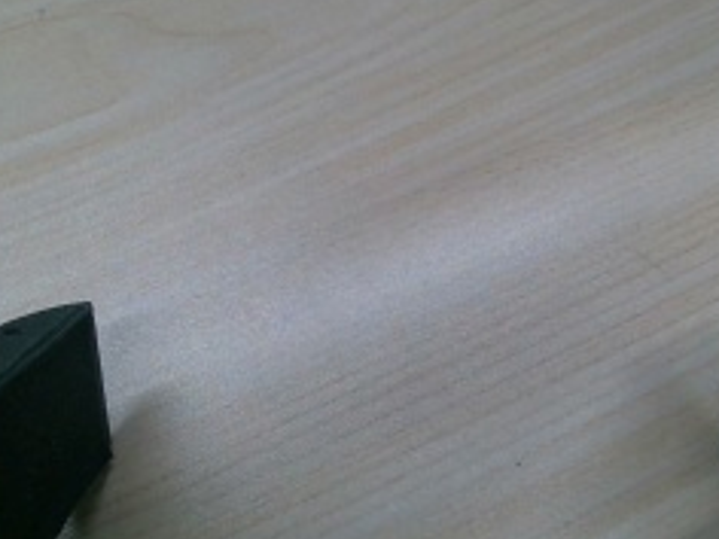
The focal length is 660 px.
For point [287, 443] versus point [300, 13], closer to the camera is point [287, 443].
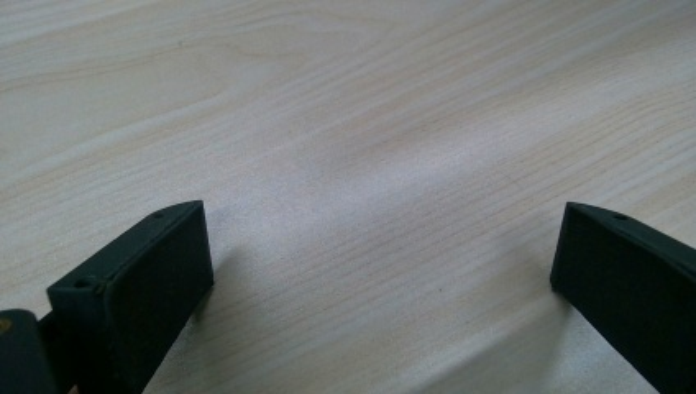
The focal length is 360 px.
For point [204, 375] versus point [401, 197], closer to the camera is point [204, 375].
